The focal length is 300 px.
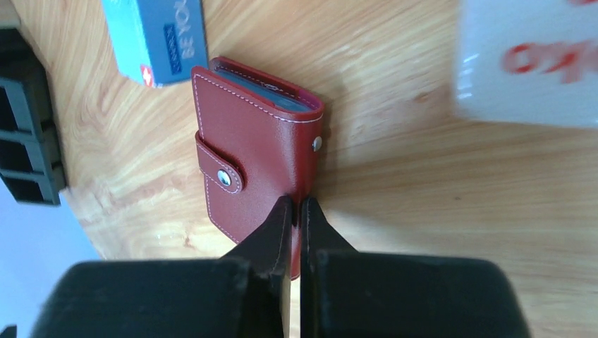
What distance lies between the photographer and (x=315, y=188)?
0.487ft

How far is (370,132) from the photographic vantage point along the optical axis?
11.7cm

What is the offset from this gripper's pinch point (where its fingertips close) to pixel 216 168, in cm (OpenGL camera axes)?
(-3.7, 1.7, -1.4)

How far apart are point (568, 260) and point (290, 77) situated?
115 millimetres

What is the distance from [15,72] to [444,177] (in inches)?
18.36

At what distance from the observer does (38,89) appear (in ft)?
1.243

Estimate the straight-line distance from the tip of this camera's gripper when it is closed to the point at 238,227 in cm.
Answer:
4.5

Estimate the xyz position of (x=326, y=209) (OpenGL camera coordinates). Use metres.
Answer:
(0.015, -0.021, -0.150)

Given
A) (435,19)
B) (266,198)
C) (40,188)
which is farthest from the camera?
(40,188)

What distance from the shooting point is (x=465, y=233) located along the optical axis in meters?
0.108

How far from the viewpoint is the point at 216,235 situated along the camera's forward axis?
246mm

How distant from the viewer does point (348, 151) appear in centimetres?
12.7

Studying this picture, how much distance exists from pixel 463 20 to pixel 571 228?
0.230 ft

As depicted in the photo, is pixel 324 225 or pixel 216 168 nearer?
pixel 324 225

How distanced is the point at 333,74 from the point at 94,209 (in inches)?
22.35

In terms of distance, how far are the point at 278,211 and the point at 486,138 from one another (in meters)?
0.074

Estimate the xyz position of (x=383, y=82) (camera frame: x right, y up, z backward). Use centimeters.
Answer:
(3.1, 2.9, -10.5)

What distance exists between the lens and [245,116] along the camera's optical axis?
0.131 m

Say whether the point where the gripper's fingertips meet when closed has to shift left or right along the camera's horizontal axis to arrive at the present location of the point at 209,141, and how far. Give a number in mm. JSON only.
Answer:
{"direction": "left", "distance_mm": 40}

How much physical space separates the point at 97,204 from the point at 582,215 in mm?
582

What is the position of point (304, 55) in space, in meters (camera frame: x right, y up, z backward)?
(0.004, 0.045, -0.122)

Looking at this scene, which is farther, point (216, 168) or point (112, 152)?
point (112, 152)

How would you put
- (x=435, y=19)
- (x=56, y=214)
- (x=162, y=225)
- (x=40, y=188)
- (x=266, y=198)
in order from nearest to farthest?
(x=435, y=19)
(x=266, y=198)
(x=162, y=225)
(x=40, y=188)
(x=56, y=214)

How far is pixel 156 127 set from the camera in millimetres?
236

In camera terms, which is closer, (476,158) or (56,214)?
(476,158)

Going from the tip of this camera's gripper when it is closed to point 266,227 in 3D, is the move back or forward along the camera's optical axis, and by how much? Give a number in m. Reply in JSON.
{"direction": "back", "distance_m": 0.049}

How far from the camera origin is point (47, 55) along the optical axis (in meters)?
0.345
